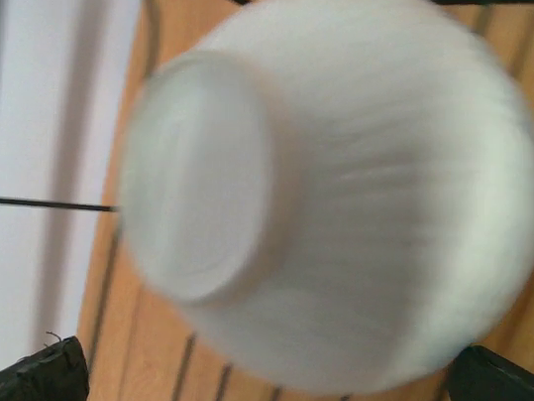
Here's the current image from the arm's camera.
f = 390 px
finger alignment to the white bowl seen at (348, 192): Right: 1.6 centimetres, then up: 4.5 centimetres
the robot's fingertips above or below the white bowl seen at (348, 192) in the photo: Below
